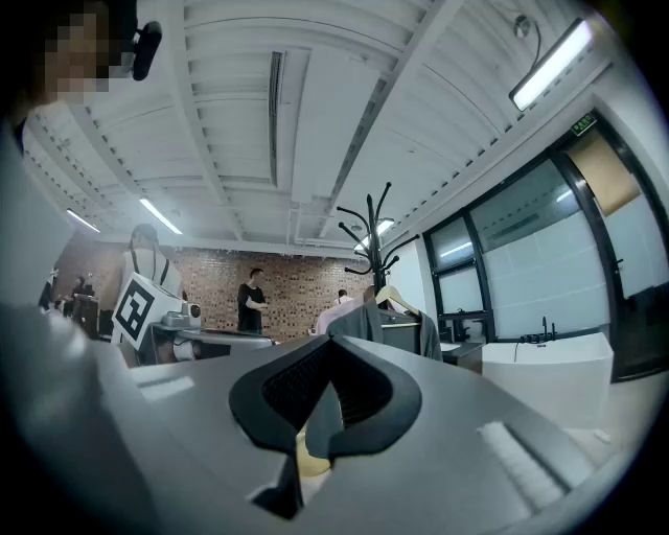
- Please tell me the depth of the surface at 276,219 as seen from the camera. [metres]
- The camera is 2.921 metres from the surface at 276,219.
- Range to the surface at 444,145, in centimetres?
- The surface at 444,145 sits about 138.7 centimetres away.
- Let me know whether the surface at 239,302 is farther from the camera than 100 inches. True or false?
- false
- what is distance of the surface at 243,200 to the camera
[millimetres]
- Looks like 2303 millimetres.
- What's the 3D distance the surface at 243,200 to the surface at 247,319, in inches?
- I'd say 73.5 inches.
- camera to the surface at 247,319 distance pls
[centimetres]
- 186.2 centimetres from the camera.
